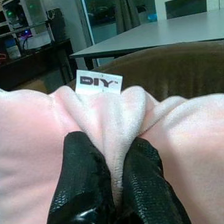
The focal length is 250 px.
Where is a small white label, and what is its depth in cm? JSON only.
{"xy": [98, 82], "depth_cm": 13.4}
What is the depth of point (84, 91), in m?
0.134
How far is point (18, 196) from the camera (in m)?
0.123
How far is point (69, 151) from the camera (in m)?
0.077
